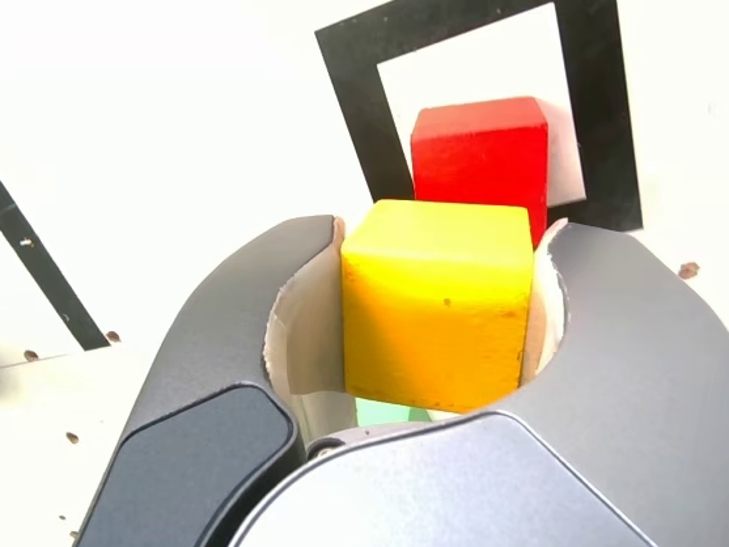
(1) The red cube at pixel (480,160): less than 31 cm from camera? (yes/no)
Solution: Yes.
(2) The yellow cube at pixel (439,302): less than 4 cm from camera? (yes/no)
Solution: No.
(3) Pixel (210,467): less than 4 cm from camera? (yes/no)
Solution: No.
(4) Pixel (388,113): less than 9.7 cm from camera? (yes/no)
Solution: No.
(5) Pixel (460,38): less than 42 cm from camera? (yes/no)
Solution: Yes.
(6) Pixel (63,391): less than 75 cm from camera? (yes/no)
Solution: Yes.
